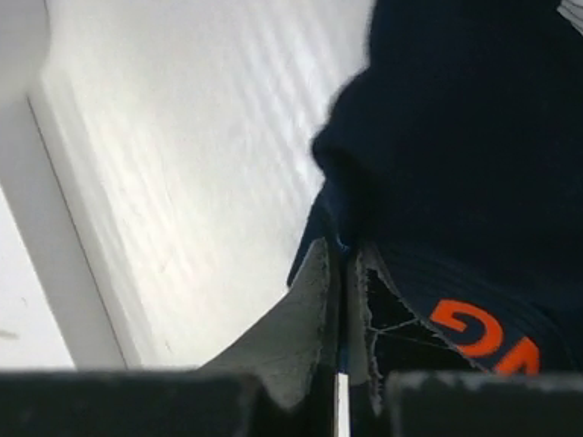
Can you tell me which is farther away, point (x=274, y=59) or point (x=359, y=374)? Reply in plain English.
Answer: Point (x=274, y=59) is more distant.
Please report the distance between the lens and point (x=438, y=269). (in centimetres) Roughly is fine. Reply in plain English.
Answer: 16 cm from the camera.
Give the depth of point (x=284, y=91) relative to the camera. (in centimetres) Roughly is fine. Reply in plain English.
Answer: Point (x=284, y=91) sits about 15 cm away.
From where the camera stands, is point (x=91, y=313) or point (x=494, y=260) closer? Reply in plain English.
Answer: Should be point (x=494, y=260).
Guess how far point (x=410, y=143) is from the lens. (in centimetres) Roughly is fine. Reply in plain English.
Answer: Estimated at 14 cm.
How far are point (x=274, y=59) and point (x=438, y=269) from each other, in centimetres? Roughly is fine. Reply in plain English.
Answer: It's about 6 cm.
